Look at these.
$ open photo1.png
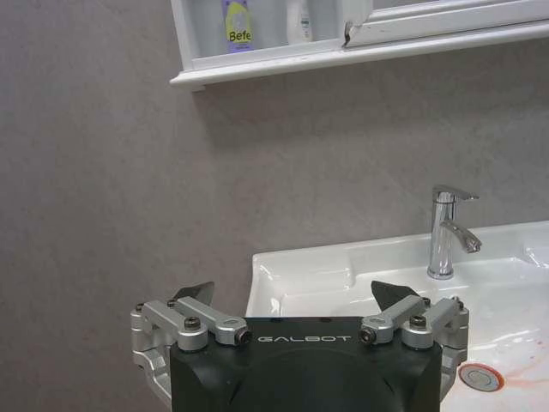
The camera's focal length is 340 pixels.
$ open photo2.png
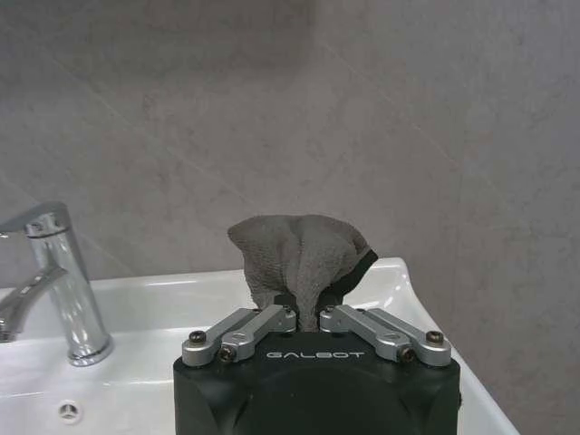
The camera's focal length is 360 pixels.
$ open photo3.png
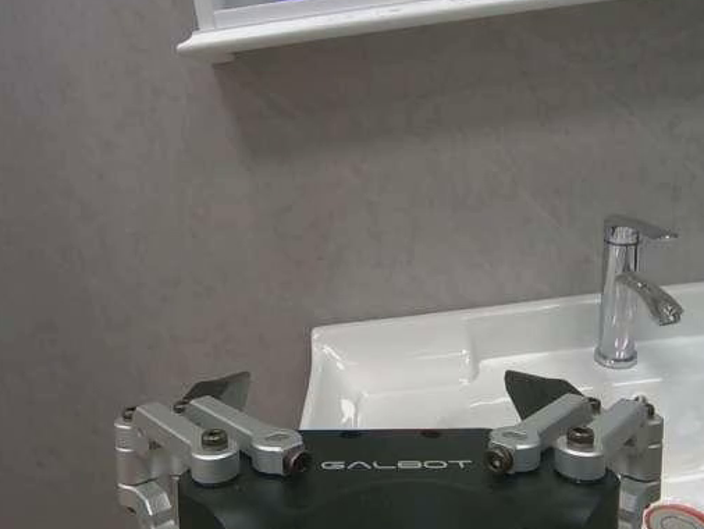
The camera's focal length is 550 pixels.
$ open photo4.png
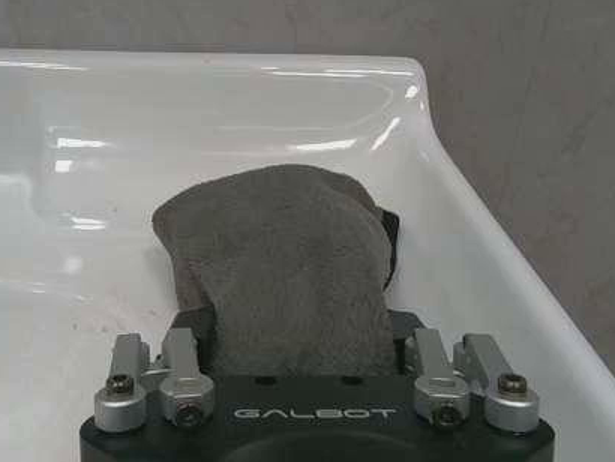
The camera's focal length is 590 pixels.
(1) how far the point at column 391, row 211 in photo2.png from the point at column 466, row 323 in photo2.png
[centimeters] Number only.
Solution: 21.7
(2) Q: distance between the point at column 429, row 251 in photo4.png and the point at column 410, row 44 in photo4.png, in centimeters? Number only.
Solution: 14.9
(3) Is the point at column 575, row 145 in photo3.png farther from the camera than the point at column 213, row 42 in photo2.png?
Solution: Yes.
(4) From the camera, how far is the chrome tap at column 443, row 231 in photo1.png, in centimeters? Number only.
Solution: 66.1
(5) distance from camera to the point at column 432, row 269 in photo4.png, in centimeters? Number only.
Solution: 26.1
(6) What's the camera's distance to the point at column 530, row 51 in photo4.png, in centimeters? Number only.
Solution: 36.6
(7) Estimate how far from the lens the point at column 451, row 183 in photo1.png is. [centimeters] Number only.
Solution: 72.0
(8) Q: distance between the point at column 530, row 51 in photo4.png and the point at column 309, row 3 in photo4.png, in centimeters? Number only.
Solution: 14.3
